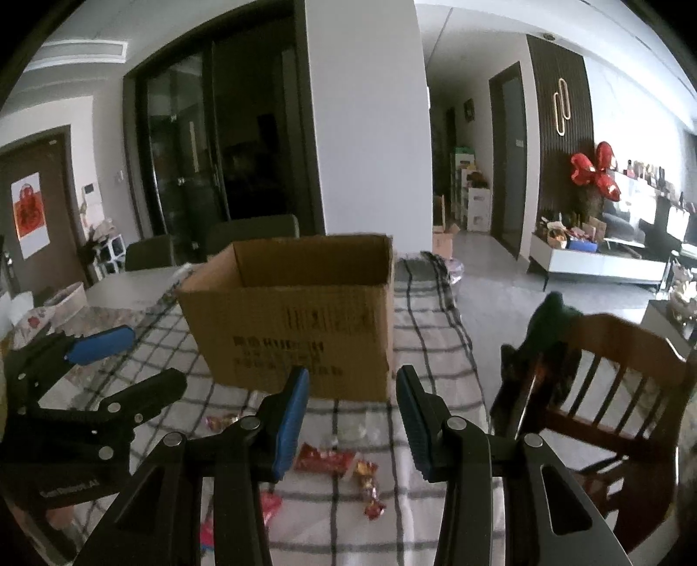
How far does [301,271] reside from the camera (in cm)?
37.4

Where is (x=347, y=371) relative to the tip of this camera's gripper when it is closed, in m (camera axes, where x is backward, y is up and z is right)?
(-0.138, -0.037, -0.006)

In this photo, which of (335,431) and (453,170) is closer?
(335,431)

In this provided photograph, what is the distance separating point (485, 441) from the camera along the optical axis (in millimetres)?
62

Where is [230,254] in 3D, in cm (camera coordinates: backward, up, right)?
(-36.4, 6.8, -18.0)

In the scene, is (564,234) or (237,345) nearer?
(237,345)

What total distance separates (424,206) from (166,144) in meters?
1.86

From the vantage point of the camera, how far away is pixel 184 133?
1.33m

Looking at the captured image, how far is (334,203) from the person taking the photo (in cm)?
138.9

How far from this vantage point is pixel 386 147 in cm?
120.9

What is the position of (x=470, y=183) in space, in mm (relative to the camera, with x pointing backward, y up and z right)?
(-3166, 1584, 1607)

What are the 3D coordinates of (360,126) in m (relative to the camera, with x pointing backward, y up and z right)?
(-1.162, 0.881, 0.040)

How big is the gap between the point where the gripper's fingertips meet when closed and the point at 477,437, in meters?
0.07

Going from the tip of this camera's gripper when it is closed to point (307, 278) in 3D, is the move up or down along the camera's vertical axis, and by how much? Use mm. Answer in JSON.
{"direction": "up", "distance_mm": 67}

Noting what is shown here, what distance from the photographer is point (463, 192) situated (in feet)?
10.55

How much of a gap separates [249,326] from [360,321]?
0.11 metres

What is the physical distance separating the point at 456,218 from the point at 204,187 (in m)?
3.14

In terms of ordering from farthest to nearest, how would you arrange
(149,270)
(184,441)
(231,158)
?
(231,158)
(149,270)
(184,441)

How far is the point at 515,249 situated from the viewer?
8.135ft

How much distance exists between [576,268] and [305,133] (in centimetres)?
222.9

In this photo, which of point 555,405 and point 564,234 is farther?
point 564,234

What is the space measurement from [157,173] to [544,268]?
10.311ft

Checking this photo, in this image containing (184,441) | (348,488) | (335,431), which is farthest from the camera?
(335,431)

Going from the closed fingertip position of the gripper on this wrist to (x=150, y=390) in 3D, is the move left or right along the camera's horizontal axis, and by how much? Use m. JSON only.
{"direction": "left", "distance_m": 0.101}

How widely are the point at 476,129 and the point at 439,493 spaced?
424.2 centimetres

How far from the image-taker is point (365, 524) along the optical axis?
0.17 metres

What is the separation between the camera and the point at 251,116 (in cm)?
132.5
